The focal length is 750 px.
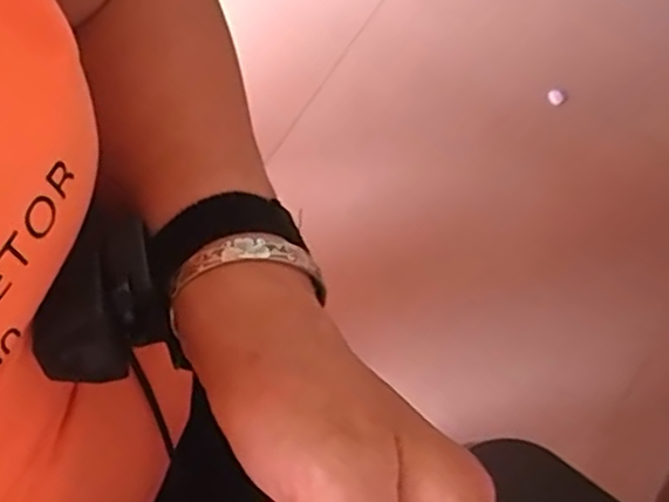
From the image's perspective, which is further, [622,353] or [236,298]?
[622,353]

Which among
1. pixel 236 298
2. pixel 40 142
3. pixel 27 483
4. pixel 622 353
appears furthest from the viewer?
pixel 622 353

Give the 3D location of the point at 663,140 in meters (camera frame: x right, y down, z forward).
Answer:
(0.490, -0.164, 1.342)

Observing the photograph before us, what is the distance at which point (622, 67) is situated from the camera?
1.357 meters

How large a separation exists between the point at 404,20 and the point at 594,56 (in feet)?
0.991

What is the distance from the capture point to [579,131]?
1334mm

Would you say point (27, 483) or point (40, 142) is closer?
point (40, 142)

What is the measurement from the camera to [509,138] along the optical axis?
1.343 meters

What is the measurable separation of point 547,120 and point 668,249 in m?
0.268

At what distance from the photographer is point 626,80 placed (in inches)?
53.43

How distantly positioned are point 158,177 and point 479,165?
112.5cm

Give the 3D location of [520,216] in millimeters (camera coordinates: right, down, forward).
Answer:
(287, -51, 1337)

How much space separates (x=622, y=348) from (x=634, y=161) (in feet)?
0.965

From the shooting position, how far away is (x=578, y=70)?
1.346m

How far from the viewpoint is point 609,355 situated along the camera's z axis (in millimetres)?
1276

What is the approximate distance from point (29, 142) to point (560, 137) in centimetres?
122.8

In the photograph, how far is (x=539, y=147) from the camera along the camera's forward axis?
1.340 metres

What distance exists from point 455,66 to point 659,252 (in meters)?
0.425

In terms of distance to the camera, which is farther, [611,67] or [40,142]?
[611,67]

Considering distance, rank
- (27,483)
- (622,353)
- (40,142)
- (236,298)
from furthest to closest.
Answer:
(622,353)
(27,483)
(236,298)
(40,142)

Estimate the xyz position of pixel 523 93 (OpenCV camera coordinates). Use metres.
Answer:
(0.284, -0.246, 1.334)

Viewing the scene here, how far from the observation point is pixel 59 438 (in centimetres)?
27.5

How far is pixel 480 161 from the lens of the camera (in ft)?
4.422
